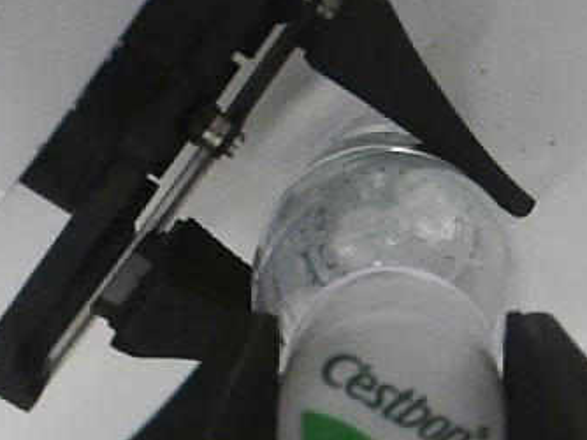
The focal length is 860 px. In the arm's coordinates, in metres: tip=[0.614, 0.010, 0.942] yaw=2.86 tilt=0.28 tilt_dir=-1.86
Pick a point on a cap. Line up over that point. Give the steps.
Cap: at (391, 416)
Spot straight below the gripper: (394, 379)
Gap right in the image ≈ -0.001 m
Gap up in the image ≈ -0.001 m
Image right, in the arm's axes = (cos(yaw), sin(yaw)) = (cos(2.86), sin(2.86)) = (-0.961, 0.278)
Image up, in the arm's axes = (-sin(yaw), cos(yaw)) = (-0.278, -0.961)
Move = gap right × image right + gap up × image up = -0.001 × (-0.961, 0.278) + (-0.001) × (-0.278, -0.961) = (0.001, 0.001) m
Goal = tip + move = (0.614, 0.010) + (0.001, 0.001) = (0.615, 0.011) m
Distance to move = √(0.001² + 0.001²) = 0.001 m
Lined up to begin with (within 0.02 m)? 0.001 < 0.02, so yes
